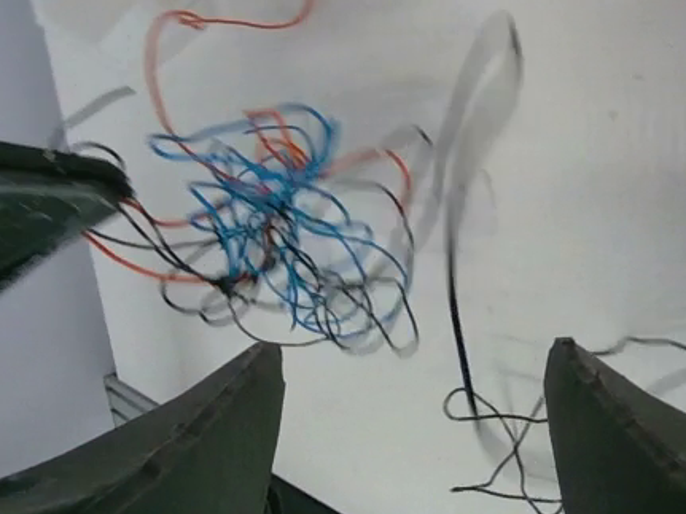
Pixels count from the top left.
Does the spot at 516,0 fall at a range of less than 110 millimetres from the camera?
no
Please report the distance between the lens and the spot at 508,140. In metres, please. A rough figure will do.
0.29 metres
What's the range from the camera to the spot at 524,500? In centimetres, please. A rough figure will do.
33 centimetres
